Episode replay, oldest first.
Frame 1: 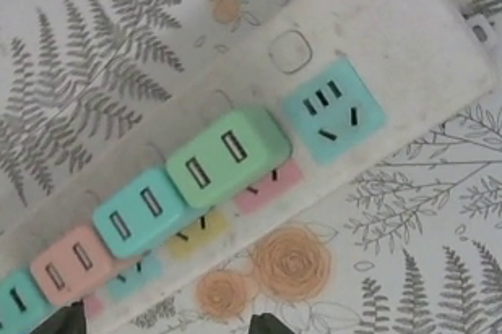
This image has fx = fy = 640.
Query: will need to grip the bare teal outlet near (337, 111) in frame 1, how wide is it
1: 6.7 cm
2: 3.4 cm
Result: 2: 3.4 cm
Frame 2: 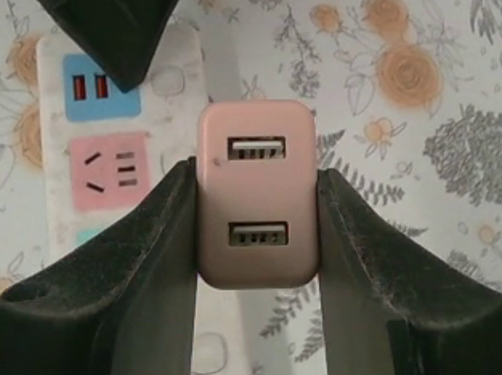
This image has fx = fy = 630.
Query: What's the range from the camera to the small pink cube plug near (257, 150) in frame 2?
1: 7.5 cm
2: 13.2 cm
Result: 2: 13.2 cm
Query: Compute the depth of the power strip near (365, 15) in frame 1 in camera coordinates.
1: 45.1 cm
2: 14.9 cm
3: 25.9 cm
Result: 3: 25.9 cm
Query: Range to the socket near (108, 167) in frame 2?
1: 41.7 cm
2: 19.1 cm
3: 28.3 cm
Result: 3: 28.3 cm
